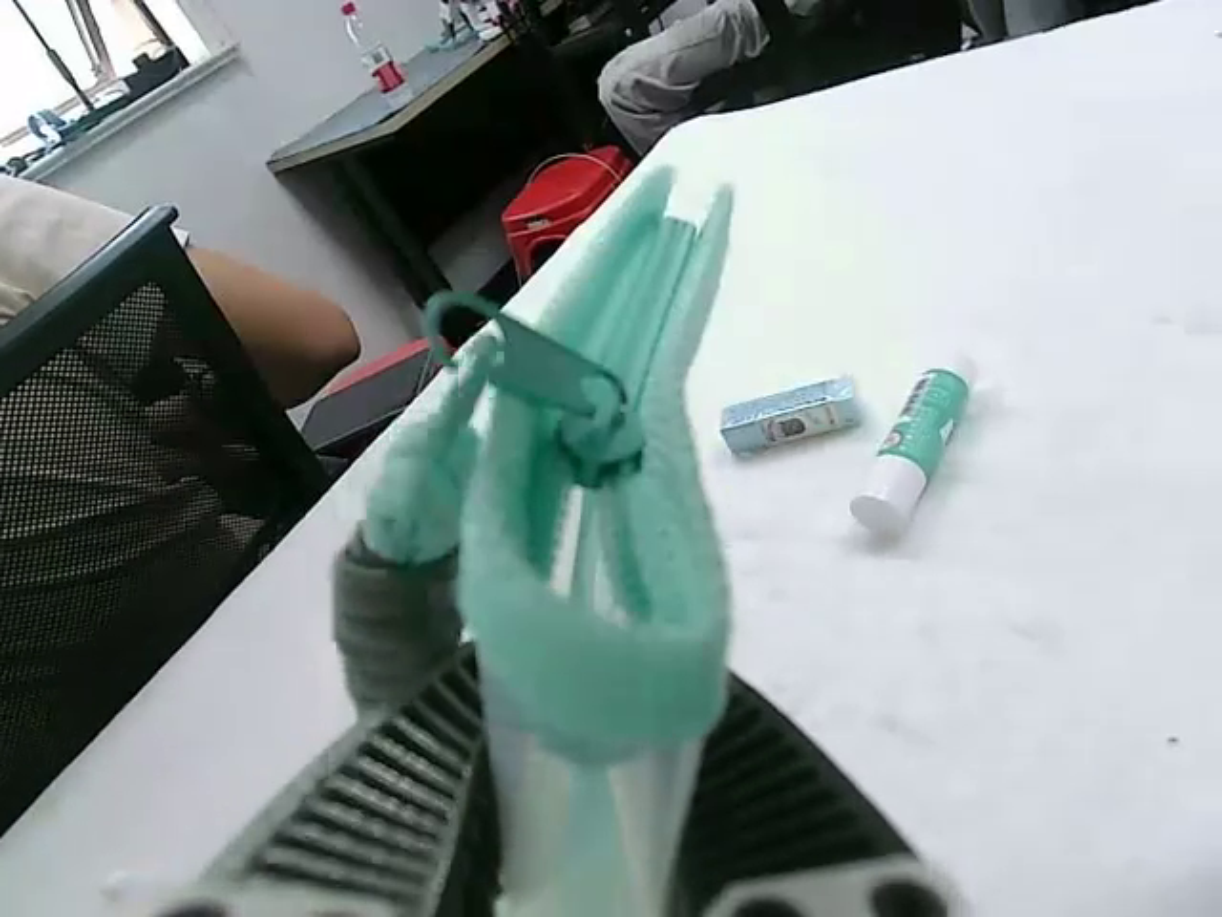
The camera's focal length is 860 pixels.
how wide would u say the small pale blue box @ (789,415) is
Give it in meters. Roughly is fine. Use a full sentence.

To grasp the small pale blue box @ (789,415), the gripper must open about 0.02 meters.

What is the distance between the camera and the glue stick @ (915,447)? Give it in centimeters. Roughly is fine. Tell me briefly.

The glue stick @ (915,447) sits 30 centimeters from the camera.

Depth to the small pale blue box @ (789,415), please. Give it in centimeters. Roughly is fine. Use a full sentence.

From where the picture was taken, the small pale blue box @ (789,415) is about 34 centimeters away.

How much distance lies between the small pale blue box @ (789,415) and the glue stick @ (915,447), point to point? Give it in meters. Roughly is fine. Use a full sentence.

distance from the small pale blue box @ (789,415) to the glue stick @ (915,447) is roughly 0.06 meters

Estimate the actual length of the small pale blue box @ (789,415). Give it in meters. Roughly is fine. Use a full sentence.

Judging from the image, the small pale blue box @ (789,415) is about 0.06 meters long.

